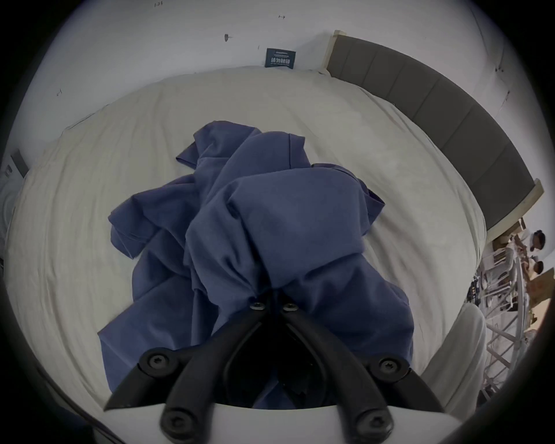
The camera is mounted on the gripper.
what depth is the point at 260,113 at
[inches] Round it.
10 in
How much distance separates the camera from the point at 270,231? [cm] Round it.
9 cm
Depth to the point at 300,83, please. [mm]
418 mm
